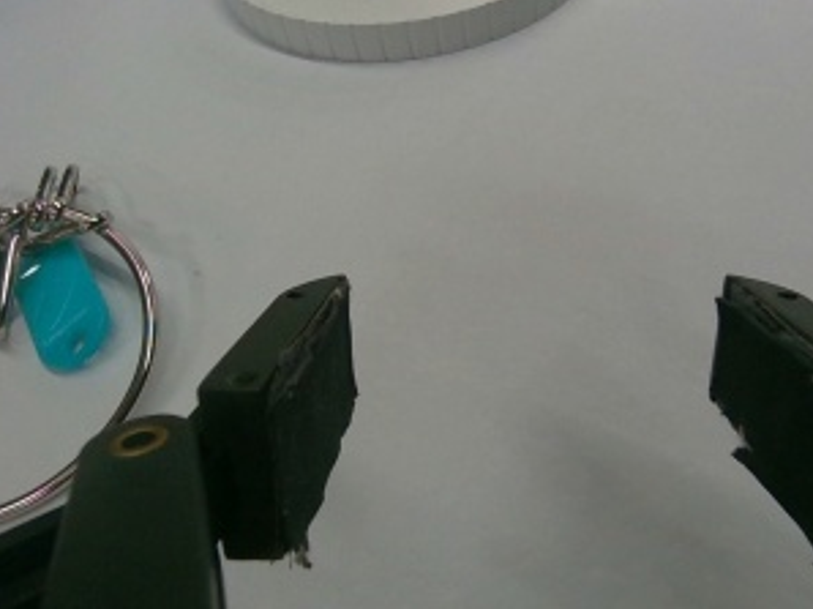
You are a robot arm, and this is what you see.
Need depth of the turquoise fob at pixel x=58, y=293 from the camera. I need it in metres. ~0.162 metres
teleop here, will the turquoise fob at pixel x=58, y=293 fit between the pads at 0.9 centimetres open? No
